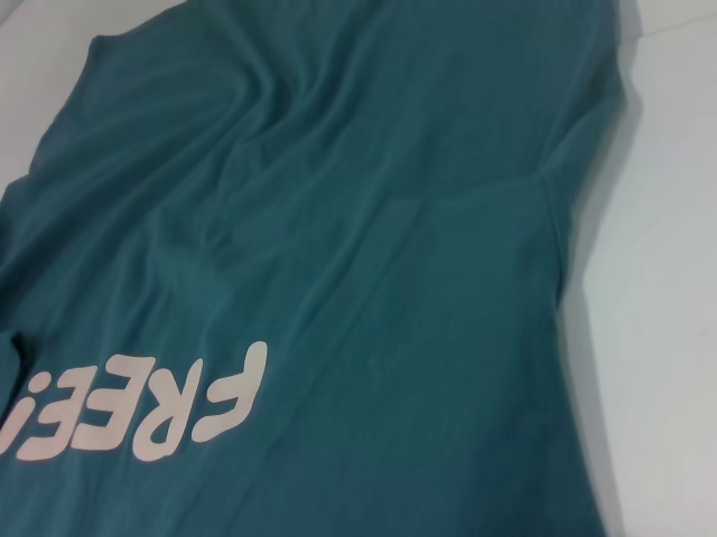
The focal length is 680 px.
Prompt: Nearer to camera: the spot at pixel (568, 380), or the spot at pixel (418, 178)?
Response: Of the two, the spot at pixel (568, 380) and the spot at pixel (418, 178), the one nearest the camera is the spot at pixel (568, 380).

Prompt: What's nearer the camera in this picture, the spot at pixel (234, 49) or the spot at pixel (95, 317)?
Response: Of the spot at pixel (234, 49) and the spot at pixel (95, 317), the one in front from the camera's view is the spot at pixel (95, 317).

Prompt: Depth to the spot at pixel (496, 410), please.
Response: Measured from the camera, the spot at pixel (496, 410) is 0.243 metres away.

Prompt: need distance the spot at pixel (418, 178) to the spot at pixel (151, 31)
Response: The 3D distance between the spot at pixel (418, 178) and the spot at pixel (151, 31) comes to 0.447 metres.

Prompt: Any idea how far the spot at pixel (568, 380) is from the spot at pixel (496, 410)?
Response: The direct distance between the spot at pixel (568, 380) and the spot at pixel (496, 410) works out to 0.027 metres.

